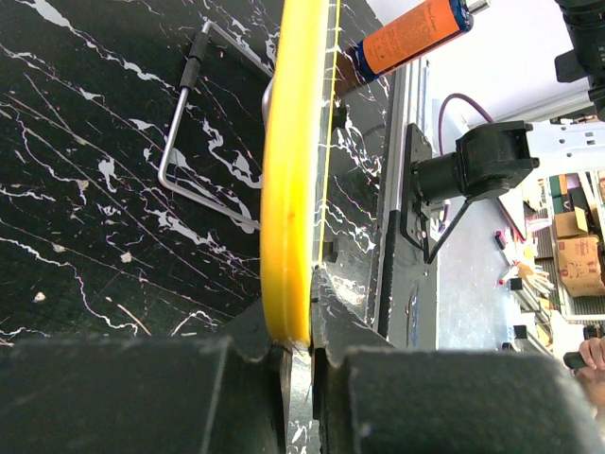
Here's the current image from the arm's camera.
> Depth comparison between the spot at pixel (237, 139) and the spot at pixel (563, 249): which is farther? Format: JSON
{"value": "spot at pixel (563, 249)"}
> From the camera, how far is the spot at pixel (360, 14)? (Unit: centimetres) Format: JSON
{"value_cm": 52.9}
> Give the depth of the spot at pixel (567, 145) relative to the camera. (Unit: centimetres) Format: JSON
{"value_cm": 42.4}
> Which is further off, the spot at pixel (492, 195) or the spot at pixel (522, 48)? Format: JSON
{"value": "spot at pixel (522, 48)"}
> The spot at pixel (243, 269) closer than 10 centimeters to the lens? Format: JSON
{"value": false}
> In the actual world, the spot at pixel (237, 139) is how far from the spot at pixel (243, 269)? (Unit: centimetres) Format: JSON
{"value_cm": 10.8}
